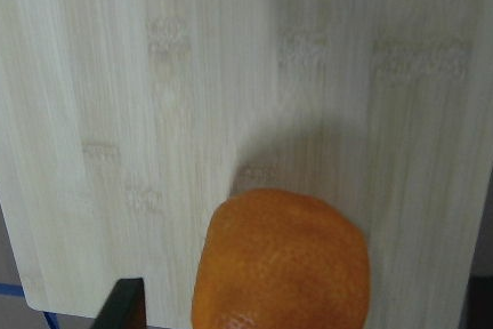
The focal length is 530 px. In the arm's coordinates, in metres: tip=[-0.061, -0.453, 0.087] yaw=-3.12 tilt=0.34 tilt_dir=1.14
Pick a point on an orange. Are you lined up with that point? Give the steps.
Orange: pixel (282, 296)
Going straight down, the gripper lands at: (317, 154)
Offset right in the picture ~ -0.009 m
Offset up in the picture ~ -0.027 m
Picture right, in the arm's axes = (cos(yaw), sin(yaw)) = (cos(-3.12), sin(-3.12)) = (-1.000, -0.022)
Picture up, in the arm's axes = (-sin(yaw), cos(yaw)) = (0.022, -1.000)
Move = offset right * picture right + offset up * picture up = -0.009 * (-1.000, -0.022) + (-0.027) * (0.022, -1.000) = (0.008, 0.027) m
Target = tip + move = (-0.061, -0.453) + (0.008, 0.027) = (-0.053, -0.426) m
Length of the move = sqrt(0.008**2 + 0.027**2) = 0.028 m
Lined up (within 0.02 m)? 0.028 >= 0.02, so no
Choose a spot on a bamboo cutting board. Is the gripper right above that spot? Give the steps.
Bamboo cutting board: pixel (203, 13)
Going straight down, the gripper lands at: (317, 154)
Offset right in the picture ~ -0.047 m
Offset up in the picture ~ 0.065 m
Picture right, in the arm's axes = (cos(yaw), sin(yaw)) = (cos(-3.12), sin(-3.12)) = (-1.000, -0.022)
Picture up, in the arm's axes = (-sin(yaw), cos(yaw)) = (0.022, -1.000)
Move = offset right * picture right + offset up * picture up = -0.047 * (-1.000, -0.022) + 0.065 * (0.022, -1.000) = (0.048, -0.064) m
Target = tip + move = (-0.061, -0.453) + (0.048, -0.064) = (-0.013, -0.517) m
Length of the move = sqrt(0.048**2 + (-0.064)**2) = 0.080 m
Lined up (within 0.02 m)? 0.080 >= 0.02, so no
